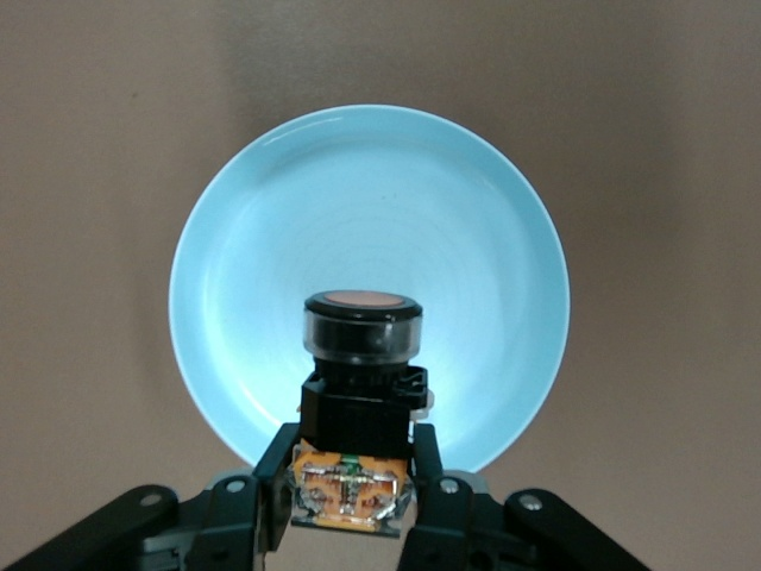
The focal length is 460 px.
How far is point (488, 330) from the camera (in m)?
0.232
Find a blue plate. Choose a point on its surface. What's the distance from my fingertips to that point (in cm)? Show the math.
Where the fingertips would meet: at (355, 464), depth ≈ 16.4 cm
Blue plate: at (358, 196), depth ≈ 22.2 cm
Forward = object depth - fingertip depth = 22.2 - 16.4 = 5.8 cm
Right of the fingertips ≈ -0.2 cm
Down from the fingertips ≈ -10.7 cm
Straight-line distance = √(forward² + right² + down²) = √(5.8² + (-0.2)² + (-10.7)²) = 12.2 cm
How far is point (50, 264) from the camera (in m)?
0.223
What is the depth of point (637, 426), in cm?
24.7
